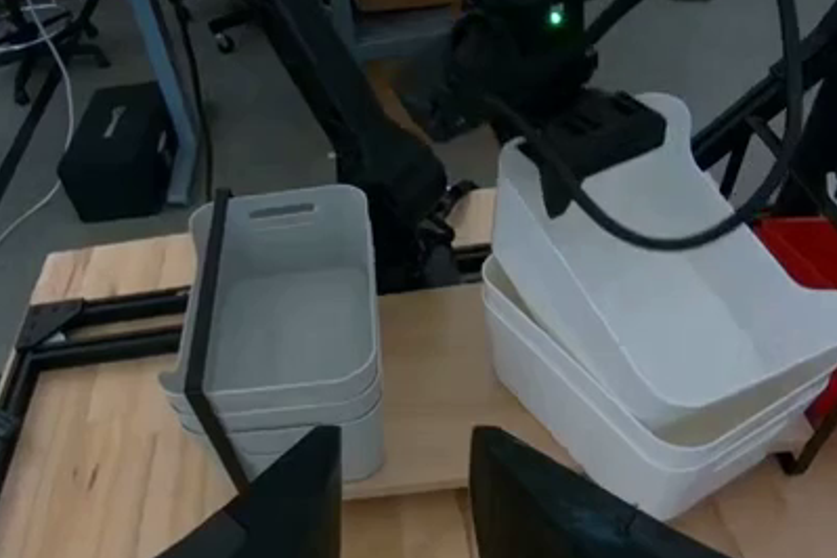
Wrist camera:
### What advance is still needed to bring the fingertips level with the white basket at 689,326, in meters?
0.300 m more.

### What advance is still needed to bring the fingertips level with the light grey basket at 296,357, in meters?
0.390 m more.

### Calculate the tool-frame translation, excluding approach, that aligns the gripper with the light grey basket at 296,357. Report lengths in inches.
The gripper should go 2.2 in to the left and 5.2 in down.

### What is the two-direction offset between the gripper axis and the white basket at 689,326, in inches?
The alignment correction needed for the white basket at 689,326 in the gripper's frame is 7.7 in to the right and 3.0 in down.

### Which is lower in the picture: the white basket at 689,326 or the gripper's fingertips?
The gripper's fingertips are lower in the picture.

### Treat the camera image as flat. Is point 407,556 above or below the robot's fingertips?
Point 407,556 appears below the robot's fingertips in the camera image.

